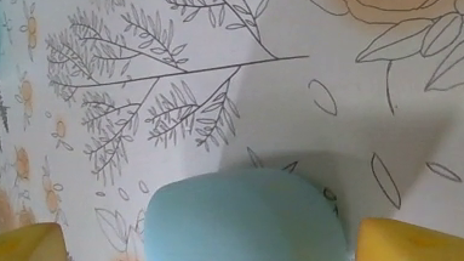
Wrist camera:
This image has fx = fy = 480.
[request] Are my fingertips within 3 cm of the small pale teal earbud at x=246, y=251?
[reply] Yes.
